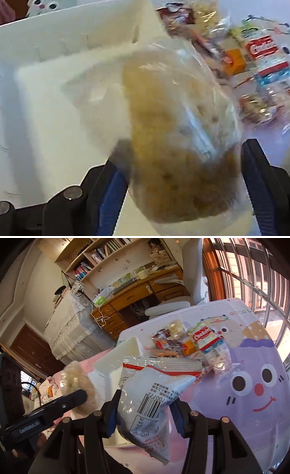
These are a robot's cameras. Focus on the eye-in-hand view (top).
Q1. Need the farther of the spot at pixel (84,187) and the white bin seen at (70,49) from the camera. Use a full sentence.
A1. Comparing the spot at pixel (84,187) with the white bin seen at (70,49), the object at greater depth is the white bin seen at (70,49).

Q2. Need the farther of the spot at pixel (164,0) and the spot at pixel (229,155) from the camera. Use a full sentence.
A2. Comparing the spot at pixel (164,0) with the spot at pixel (229,155), the object at greater depth is the spot at pixel (164,0).

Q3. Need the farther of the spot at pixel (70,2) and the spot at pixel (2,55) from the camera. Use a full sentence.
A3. Comparing the spot at pixel (70,2) with the spot at pixel (2,55), the object at greater depth is the spot at pixel (70,2).

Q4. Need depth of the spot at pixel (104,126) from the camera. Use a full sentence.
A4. In this image, the depth of the spot at pixel (104,126) is roughly 9.5 cm.

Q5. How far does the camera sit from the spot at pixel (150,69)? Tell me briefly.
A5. The spot at pixel (150,69) sits 9.7 cm from the camera.

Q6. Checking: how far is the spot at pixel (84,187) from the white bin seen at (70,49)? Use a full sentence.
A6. Between the spot at pixel (84,187) and the white bin seen at (70,49), the distance is 31.2 cm.

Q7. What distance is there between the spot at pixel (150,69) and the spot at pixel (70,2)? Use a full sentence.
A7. Measured point to point, the spot at pixel (150,69) and the spot at pixel (70,2) are 38.9 cm apart.

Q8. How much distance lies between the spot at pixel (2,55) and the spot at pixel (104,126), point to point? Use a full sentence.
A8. A string stretched from the spot at pixel (2,55) to the spot at pixel (104,126) would measure 30.3 cm.

